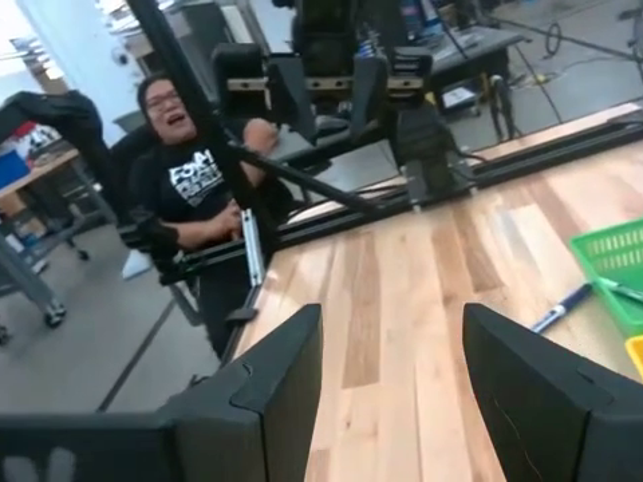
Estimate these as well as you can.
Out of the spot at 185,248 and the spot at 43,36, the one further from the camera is the spot at 43,36.
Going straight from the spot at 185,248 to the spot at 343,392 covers 60.0 cm.
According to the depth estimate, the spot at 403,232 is 75.8 cm from the camera.
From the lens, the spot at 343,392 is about 50.1 cm away.
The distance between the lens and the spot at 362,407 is 47.1 cm.
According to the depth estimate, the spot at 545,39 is 408.2 cm from the camera.
